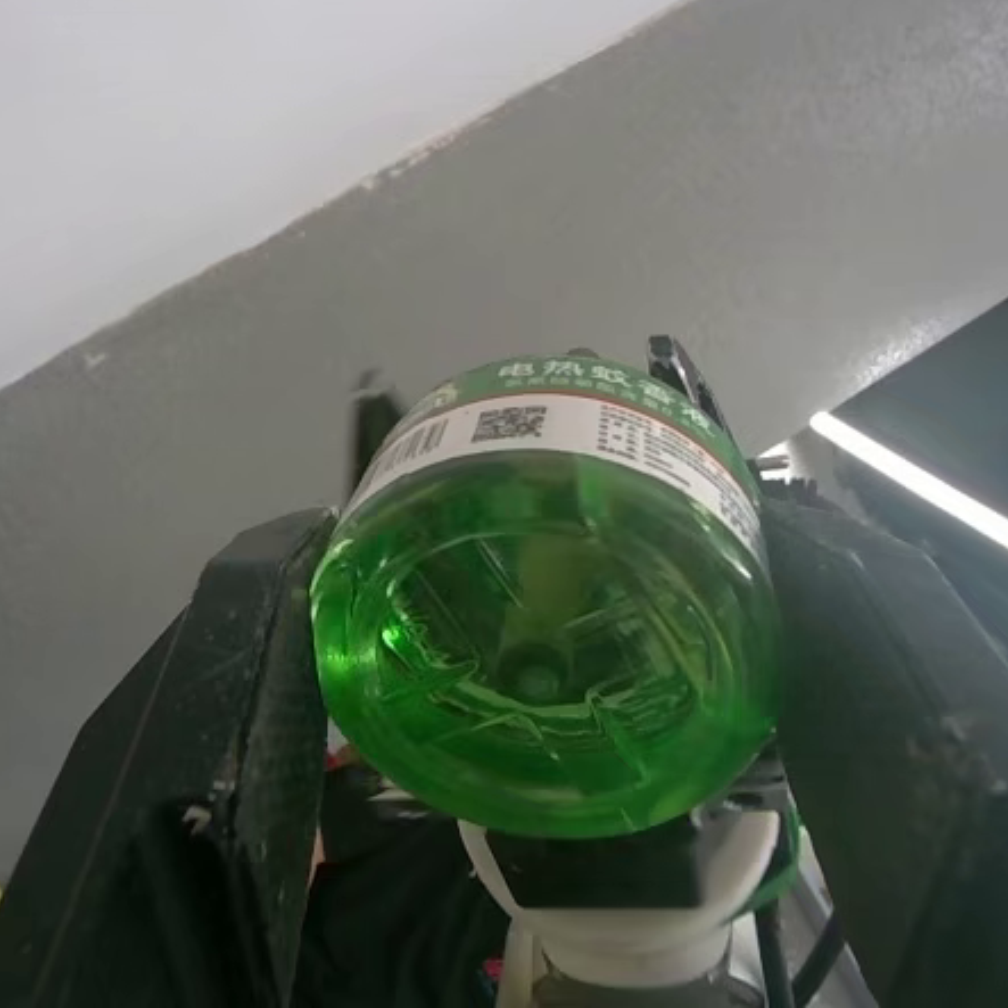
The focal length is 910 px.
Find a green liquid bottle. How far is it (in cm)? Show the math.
Location: (547, 610)
Edge pixels: (544, 358), (544, 836)
Size in pixels = 836 - 358 = 478 px
Real size ≈ 4.7 cm
Depth = focal length · real size / size in pixels = 910 · 4.7 / 478 = 8.9 cm
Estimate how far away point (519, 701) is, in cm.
8.6
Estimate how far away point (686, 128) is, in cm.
72.4
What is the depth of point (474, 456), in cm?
7.9
